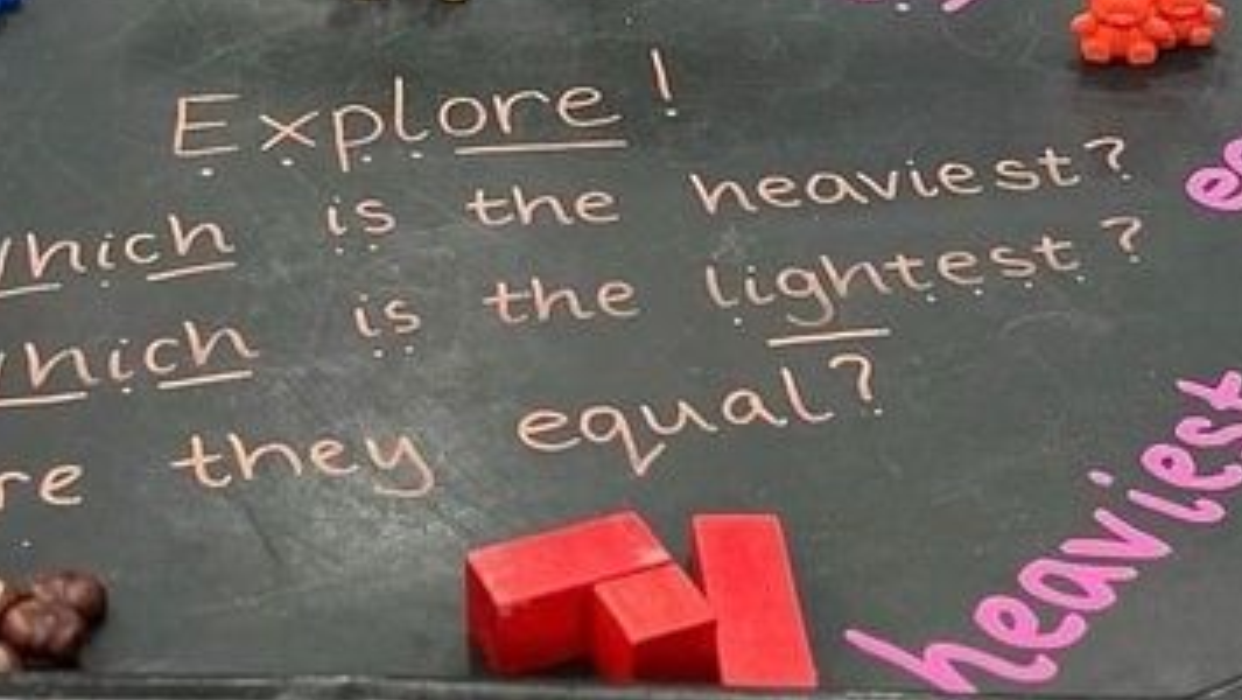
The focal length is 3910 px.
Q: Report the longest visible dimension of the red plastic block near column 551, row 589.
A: Roughly 60 mm
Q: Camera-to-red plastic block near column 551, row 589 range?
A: Roughly 1122 mm
